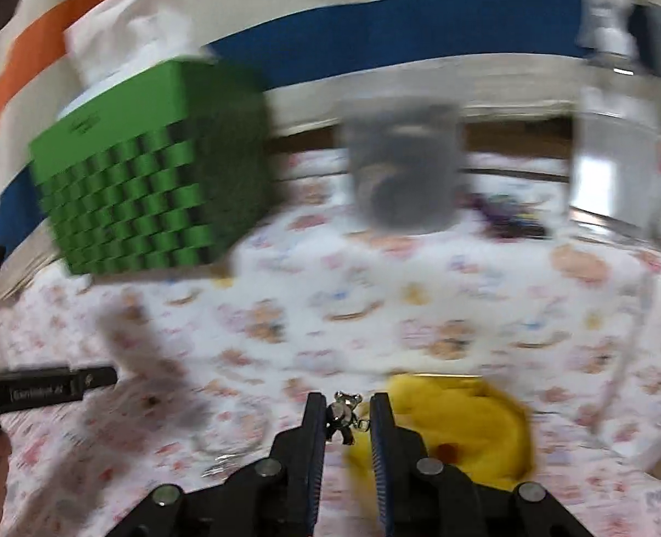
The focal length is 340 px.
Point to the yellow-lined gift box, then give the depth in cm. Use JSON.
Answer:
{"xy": [460, 418], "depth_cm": 20.2}

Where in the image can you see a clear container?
(619, 149)

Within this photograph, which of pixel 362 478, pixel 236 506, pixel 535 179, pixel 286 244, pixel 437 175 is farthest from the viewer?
pixel 535 179

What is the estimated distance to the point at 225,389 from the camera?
11.33 inches

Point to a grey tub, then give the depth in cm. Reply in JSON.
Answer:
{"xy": [405, 165], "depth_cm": 19.4}

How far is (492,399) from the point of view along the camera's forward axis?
20.5 centimetres

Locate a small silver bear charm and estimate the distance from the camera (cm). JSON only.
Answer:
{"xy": [345, 416], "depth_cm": 11.8}

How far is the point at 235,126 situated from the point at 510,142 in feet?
0.797

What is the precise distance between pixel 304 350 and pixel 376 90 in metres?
0.183

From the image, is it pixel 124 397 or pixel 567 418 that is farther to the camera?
pixel 124 397

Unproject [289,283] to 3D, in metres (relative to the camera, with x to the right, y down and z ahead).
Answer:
(-0.027, 0.010, 0.222)

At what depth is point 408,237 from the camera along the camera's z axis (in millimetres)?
206

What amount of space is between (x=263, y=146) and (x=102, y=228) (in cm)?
14.6

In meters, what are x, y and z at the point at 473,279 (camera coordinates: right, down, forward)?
(0.085, 0.005, 0.188)

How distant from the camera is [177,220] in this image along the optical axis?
193 millimetres

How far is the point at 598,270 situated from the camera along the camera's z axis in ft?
0.540

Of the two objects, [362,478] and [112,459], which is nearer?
[362,478]

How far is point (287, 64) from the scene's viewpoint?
9.83 inches

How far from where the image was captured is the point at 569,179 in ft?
0.811

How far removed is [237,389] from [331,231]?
0.565 ft

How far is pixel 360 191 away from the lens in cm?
21.5
